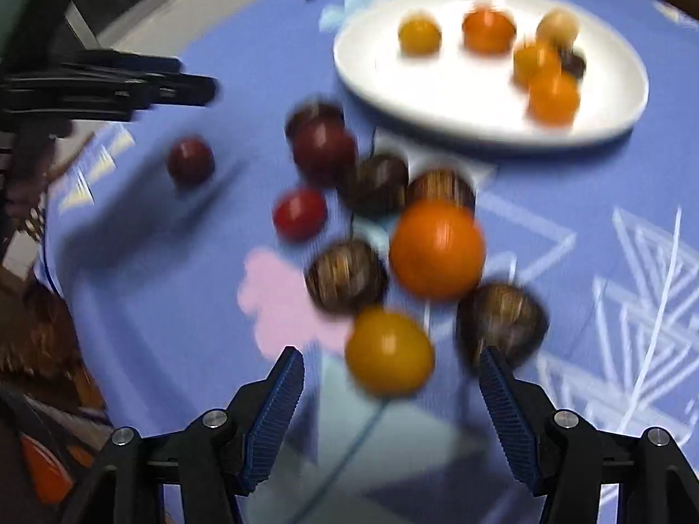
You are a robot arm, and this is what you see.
From the viewpoint of someone standing in front of the camera but facing away from the lens, on which side, left or right, does the larger orange tomato near 438,249 sit relative to the bright red tomato near 300,214?
=> right
To make the bright red tomato near 300,214's bounding box enclose the larger orange tomato near 438,249 as well, do you extend it on the right or left side?
=> right
